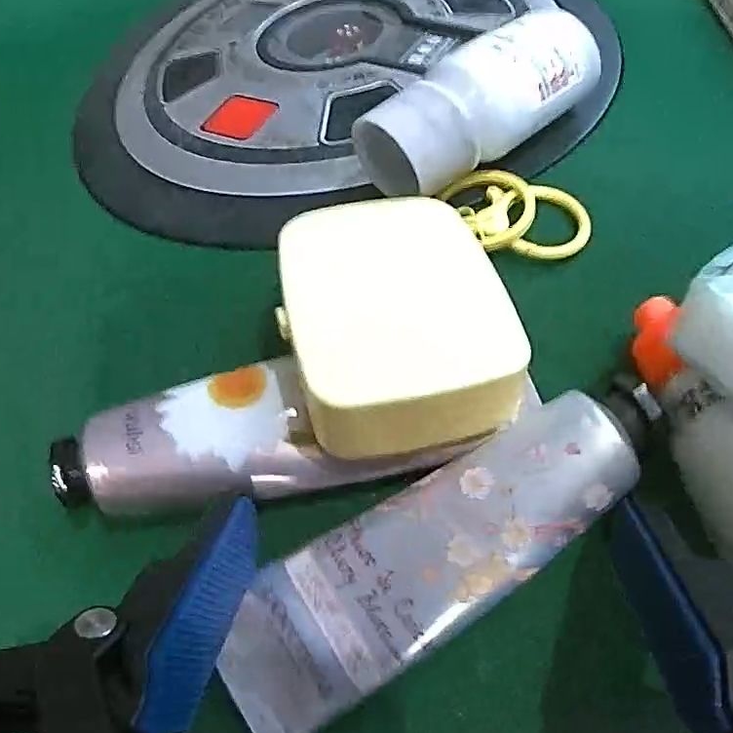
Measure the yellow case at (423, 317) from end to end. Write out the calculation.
True size ≈ 4.5 cm
Endpoints: (293, 345), (510, 299)
Size in the image = √((510 − 293)² + (345 − 299)²) = 222 px
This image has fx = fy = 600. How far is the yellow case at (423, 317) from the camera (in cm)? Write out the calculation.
Distance from the camera = focal length × true size / size in the image = 600 × 4.5 / 222 = 12.2 cm
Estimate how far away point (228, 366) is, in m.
0.15
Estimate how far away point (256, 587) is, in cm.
10.9
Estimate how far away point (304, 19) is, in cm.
23.3
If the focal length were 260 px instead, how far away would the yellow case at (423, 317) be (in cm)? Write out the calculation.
Distance from the camera = focal length × true size / size in the image = 260 × 4.5 / 222 = 5.3 cm
